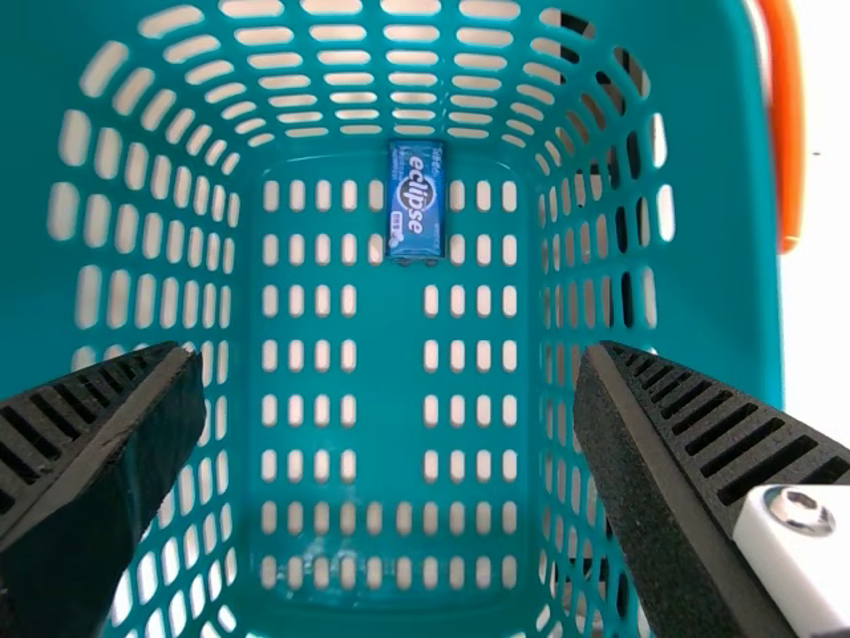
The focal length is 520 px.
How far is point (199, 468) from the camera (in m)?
0.30
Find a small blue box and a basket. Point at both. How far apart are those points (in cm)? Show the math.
Small blue box: at (417, 176), depth ≈ 33.6 cm
Basket: at (385, 481), depth ≈ 35.3 cm
Difference in the image plane ≈ 20.5 cm
Depth difference = 35.3 - 33.6 = 1.7 cm
Total distance = sqrt(difference in the image plane^2 + depth difference^2) = sqrt(20.5^2 + 1.7^2) = 20.6 cm
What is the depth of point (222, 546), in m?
0.32
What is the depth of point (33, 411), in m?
0.09
